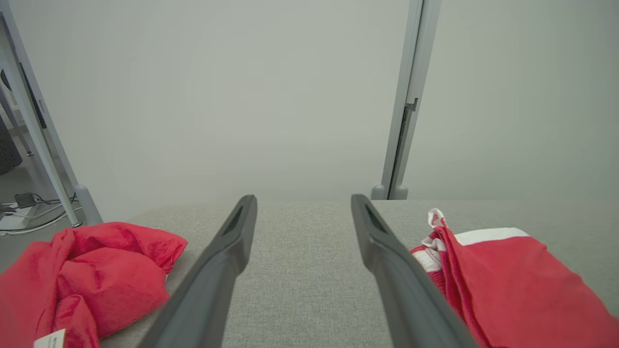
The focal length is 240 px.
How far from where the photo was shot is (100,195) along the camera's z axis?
2.464 feet

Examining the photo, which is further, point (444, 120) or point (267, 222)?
point (444, 120)

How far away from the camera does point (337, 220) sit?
365mm

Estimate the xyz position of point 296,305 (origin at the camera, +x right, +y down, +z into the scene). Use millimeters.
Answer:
(-13, 117, 228)

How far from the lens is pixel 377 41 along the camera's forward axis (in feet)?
1.876

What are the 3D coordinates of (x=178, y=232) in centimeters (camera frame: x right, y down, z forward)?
(-19.2, 7.0, 34.3)

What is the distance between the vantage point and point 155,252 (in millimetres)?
247

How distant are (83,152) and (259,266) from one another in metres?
0.763

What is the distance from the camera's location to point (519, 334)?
159 mm

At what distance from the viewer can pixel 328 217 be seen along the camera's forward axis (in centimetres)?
37.5

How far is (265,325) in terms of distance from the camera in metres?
0.211

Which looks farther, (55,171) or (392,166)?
(55,171)

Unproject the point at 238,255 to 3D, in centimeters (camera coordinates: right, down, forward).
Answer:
(-2.4, 2.3, 7.8)

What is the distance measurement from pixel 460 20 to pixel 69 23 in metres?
0.938

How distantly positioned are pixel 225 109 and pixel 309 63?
0.830 feet

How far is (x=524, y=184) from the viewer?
75.0 cm

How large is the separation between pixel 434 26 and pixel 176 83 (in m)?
0.659

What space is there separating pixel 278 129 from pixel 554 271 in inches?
23.83

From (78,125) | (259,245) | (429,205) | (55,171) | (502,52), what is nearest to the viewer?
(259,245)

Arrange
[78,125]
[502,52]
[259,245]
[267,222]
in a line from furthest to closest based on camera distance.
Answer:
[78,125], [502,52], [267,222], [259,245]

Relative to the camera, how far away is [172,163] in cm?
70.4

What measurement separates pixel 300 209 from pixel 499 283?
0.908 ft

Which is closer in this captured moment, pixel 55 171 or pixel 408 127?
pixel 408 127
